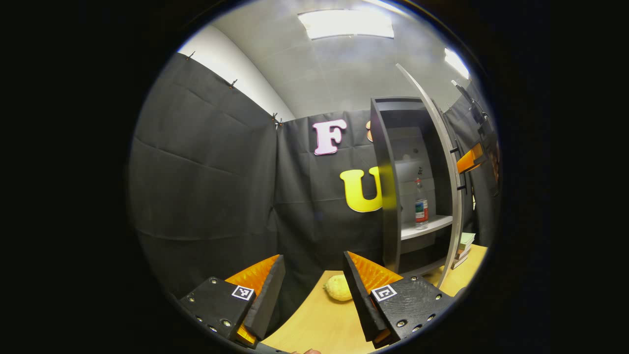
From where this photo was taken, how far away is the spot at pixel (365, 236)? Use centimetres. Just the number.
90.2
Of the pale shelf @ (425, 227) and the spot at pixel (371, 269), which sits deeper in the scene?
pale shelf @ (425, 227)
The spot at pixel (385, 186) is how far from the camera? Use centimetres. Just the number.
68.7
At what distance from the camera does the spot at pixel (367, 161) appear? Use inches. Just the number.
41.5
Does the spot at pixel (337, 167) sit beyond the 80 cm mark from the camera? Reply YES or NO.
YES
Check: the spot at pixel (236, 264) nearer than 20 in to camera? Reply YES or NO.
NO
